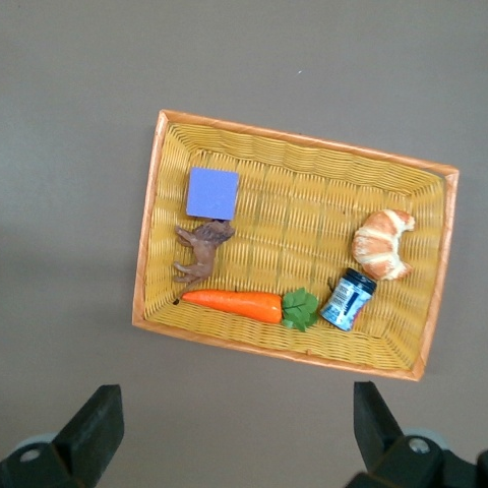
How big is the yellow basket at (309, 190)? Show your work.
Real size ~ 38.9 cm
Edge pixels: (143, 218), (444, 275)
Apparent size = sqrt((444 - 143)**2 + (275 - 218)**2) = 306 px
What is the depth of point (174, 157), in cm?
52.2
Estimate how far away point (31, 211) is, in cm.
56.0
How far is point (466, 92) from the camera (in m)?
0.556
